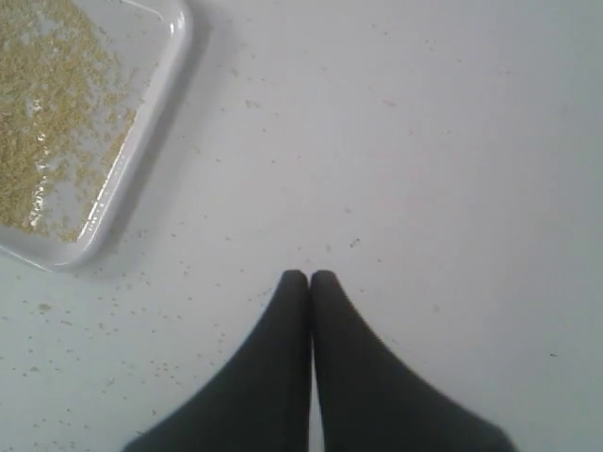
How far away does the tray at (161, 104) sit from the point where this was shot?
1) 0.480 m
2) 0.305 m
2) 0.305 m
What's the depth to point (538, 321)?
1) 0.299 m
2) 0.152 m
1) 0.299 m
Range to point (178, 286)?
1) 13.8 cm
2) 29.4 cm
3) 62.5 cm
2) 29.4 cm
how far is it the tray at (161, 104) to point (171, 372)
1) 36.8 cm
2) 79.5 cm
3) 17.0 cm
3) 17.0 cm
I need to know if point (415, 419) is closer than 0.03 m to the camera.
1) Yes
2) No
2) No
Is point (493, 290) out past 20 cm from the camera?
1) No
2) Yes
2) Yes
